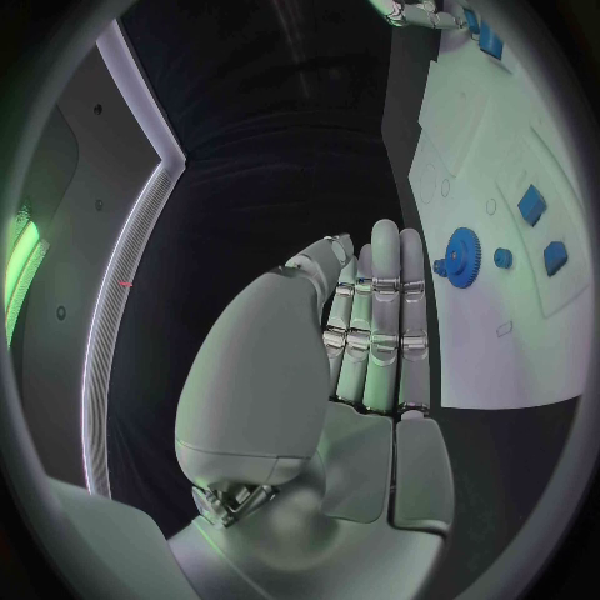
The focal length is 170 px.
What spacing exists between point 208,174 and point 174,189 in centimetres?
52.4

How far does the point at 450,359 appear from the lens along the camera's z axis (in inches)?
6.92

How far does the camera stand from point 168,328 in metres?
0.894

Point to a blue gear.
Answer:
(463, 256)

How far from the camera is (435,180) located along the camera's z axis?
20.4 cm

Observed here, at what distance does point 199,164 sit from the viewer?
127.2 cm

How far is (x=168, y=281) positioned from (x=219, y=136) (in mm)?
1142

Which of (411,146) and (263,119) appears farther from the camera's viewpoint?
(263,119)

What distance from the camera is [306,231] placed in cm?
81.0

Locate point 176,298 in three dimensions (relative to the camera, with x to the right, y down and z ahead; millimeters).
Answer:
(-813, -12, 927)

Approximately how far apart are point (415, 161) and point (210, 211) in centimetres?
119.9

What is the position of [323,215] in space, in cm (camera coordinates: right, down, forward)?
(10.3, -34.0, 80.9)

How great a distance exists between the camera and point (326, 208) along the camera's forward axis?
0.814 metres

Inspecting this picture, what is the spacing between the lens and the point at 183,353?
82.9 cm

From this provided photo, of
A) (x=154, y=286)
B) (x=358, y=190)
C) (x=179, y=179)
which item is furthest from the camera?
(x=179, y=179)

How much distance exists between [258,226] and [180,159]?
1606mm

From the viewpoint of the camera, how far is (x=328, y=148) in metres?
0.902

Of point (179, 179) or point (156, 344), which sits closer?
point (156, 344)
